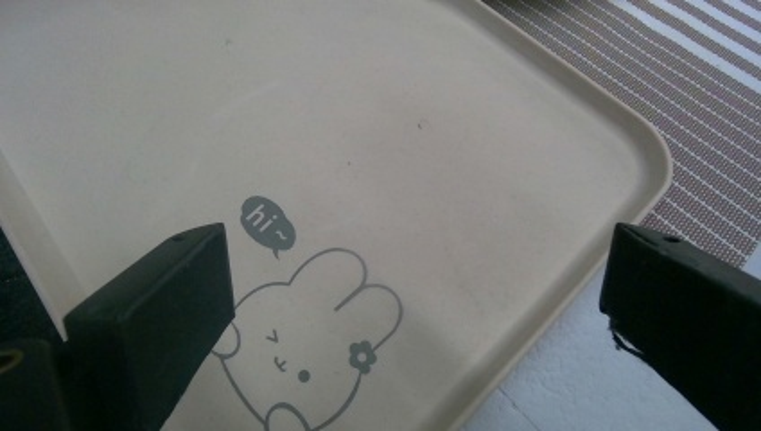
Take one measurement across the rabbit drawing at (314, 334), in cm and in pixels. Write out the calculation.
Actual size ≈ 6.7 cm
Edges: (243, 402), (369, 282)
Size in pixels = √((369 − 243)² + (402 − 282)²) = 174 px
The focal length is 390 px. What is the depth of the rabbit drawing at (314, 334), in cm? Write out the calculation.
Distance from the camera = focal length × actual size / size in pixels = 390 × 6.7 / 174 = 15.0 cm
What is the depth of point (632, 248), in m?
0.09
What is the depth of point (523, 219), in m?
0.19
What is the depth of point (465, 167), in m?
0.20
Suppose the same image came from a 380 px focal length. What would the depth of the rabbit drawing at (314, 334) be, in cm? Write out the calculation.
Distance from the camera = focal length × actual size / size in pixels = 380 × 6.7 / 174 = 14.6 cm
